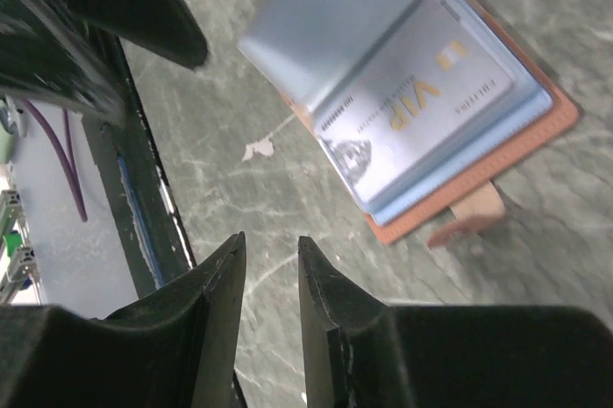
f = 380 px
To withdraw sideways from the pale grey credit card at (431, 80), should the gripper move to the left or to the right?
Left
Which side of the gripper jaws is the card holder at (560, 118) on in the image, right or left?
Right
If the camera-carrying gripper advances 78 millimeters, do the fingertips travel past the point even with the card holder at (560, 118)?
Yes
